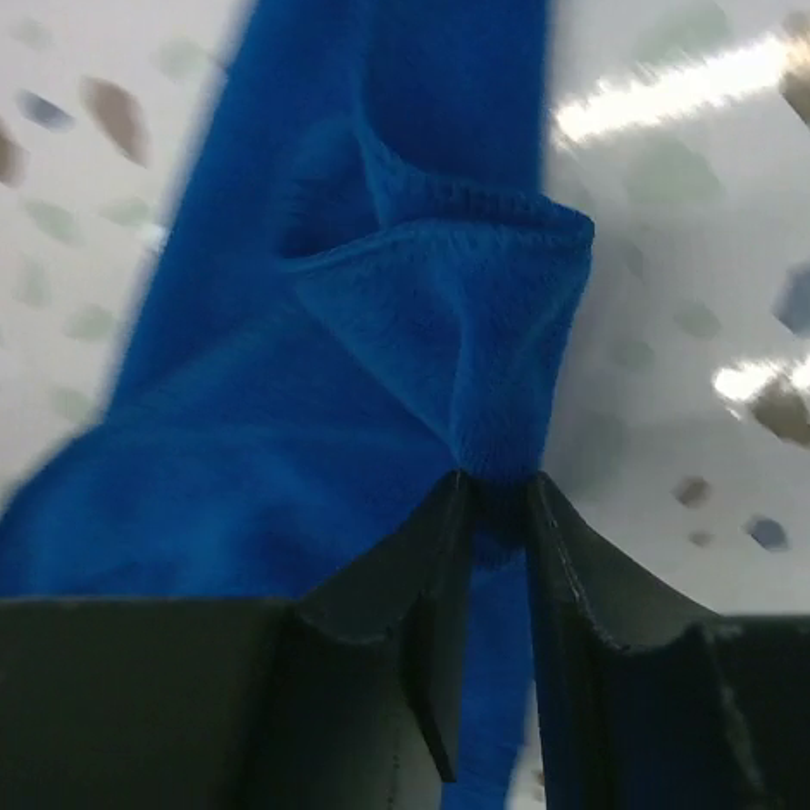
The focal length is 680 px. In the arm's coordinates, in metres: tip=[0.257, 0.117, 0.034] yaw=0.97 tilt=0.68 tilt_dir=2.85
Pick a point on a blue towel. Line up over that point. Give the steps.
Blue towel: pixel (348, 335)
Where the gripper would land: (496, 488)
Error right in the image ≈ -0.038 m
Error up in the image ≈ 0.032 m
Image right, in the arm's axes = (cos(yaw), sin(yaw)) = (cos(0.97), sin(0.97)) = (0.565, 0.825)
Image up, in the arm's axes = (-sin(yaw), cos(yaw)) = (-0.825, 0.565)
Move = error right · image right + error up · image up = -0.038 · (0.565, 0.825) + 0.032 · (-0.825, 0.565) = (-0.048, -0.013) m
Target = tip + move = (0.257, 0.117) + (-0.048, -0.013) = (0.209, 0.104) m
Length of the move = √((-0.048)² + (-0.013)²) = 0.050 m
Lined up before moving (within 0.02 m)? 0.050 ≥ 0.02, so no
